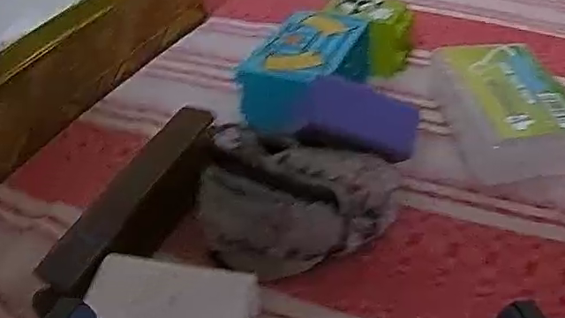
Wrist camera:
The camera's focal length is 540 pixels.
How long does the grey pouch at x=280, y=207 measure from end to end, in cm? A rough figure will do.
~6cm

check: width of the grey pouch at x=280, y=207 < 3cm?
No

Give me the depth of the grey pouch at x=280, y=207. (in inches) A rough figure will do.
~6in

